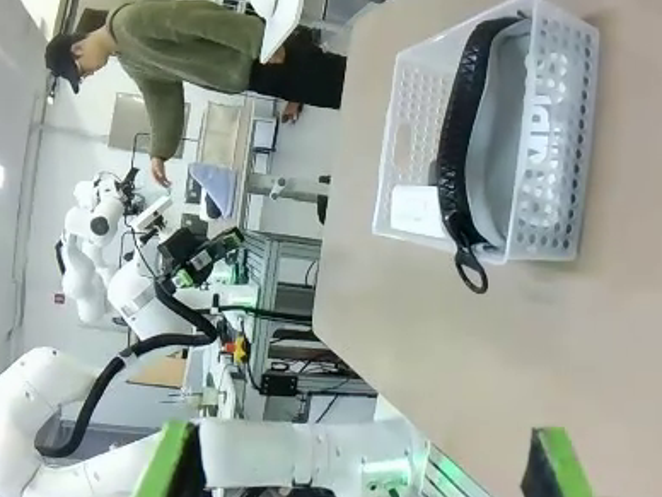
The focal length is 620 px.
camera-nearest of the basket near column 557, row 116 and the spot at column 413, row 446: The basket near column 557, row 116
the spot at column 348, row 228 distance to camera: 40.3 inches
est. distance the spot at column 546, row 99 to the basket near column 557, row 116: 0.6 inches
